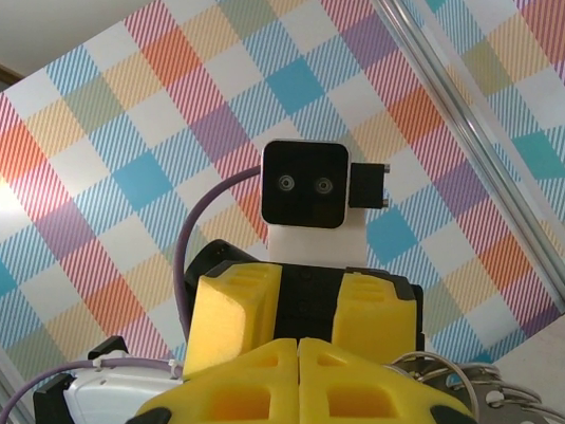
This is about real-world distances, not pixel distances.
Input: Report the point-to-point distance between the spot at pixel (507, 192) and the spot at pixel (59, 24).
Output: Close to 251.9 cm.
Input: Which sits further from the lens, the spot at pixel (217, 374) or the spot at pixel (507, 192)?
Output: The spot at pixel (507, 192) is more distant.
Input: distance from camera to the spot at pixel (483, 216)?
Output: Somewhere near 82.8 cm.
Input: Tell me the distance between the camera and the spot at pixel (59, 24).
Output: About 234.6 cm.
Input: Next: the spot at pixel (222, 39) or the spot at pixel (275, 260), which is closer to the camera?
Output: It's the spot at pixel (275, 260).
